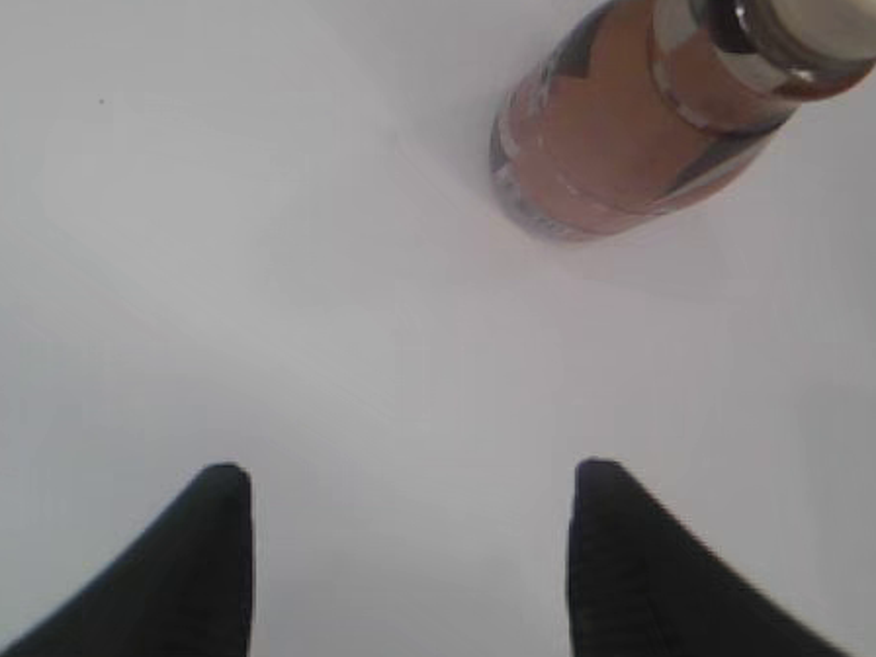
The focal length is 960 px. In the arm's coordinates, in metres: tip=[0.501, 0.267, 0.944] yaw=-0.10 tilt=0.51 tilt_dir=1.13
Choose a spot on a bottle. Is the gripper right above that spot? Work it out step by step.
Bottle: pixel (671, 87)
Spot straight below the gripper: (300, 445)
Offset right in the image ≈ 0.069 m
Offset up in the image ≈ 0.082 m
Image right, in the arm's axes = (cos(yaw), sin(yaw)) = (cos(-0.10), sin(-0.10)) = (0.995, -0.100)
Image up, in the arm's axes = (-sin(yaw), cos(yaw)) = (0.100, 0.995)
Move = offset right × image right + offset up × image up = 0.069 × (0.995, -0.100) + 0.082 × (0.100, 0.995) = (0.077, 0.075) m
New position = tip + move = (0.501, 0.267) + (0.077, 0.075) = (0.578, 0.342) m
Distance to move = √(0.077² + 0.075²) = 0.107 m
Lined up (within 0.02 m)? 0.107 ≥ 0.02, so no
